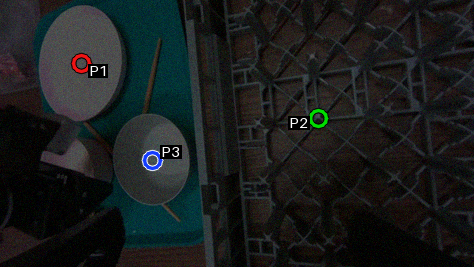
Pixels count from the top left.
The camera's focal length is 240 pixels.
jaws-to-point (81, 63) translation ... left by 10 inches / up by 0 inches / forward by 14 inches
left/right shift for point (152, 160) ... left by 5 inches
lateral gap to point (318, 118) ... right by 4 inches
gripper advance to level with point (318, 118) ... 7 inches
